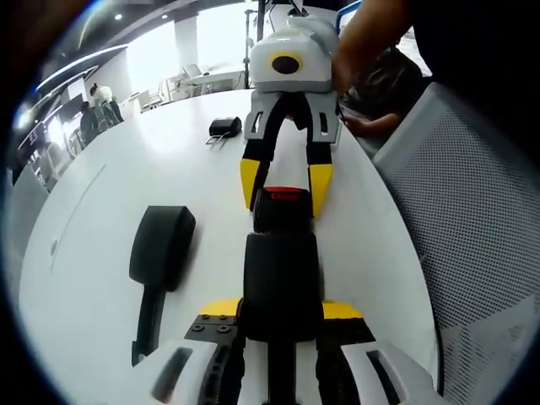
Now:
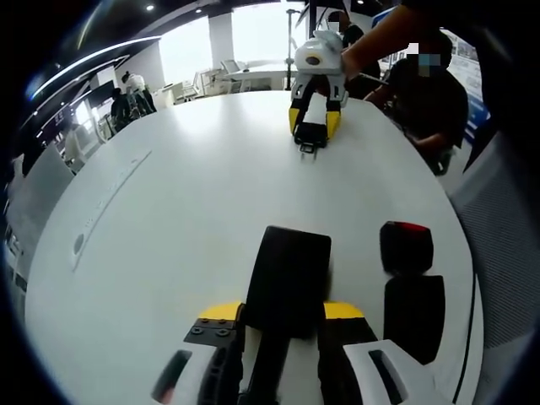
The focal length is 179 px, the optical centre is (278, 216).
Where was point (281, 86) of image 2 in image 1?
[240, 85]
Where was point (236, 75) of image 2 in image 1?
[197, 79]
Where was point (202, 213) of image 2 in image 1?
[128, 202]
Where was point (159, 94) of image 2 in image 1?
[126, 104]
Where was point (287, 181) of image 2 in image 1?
[190, 168]
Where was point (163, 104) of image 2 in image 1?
[130, 113]
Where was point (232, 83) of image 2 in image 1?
[194, 88]
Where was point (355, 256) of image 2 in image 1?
[228, 220]
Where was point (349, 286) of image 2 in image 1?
[216, 246]
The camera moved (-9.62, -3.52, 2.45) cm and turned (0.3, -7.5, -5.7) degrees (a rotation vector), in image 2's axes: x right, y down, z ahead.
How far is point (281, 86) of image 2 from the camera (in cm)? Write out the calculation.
In image 1: (240, 85)
Lens distortion: too large to triangulate
Depth ≈ 193.0 cm
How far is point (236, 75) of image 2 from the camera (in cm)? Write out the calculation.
In image 1: (197, 79)
Lens distortion: too large to triangulate
Depth ≈ 140.6 cm
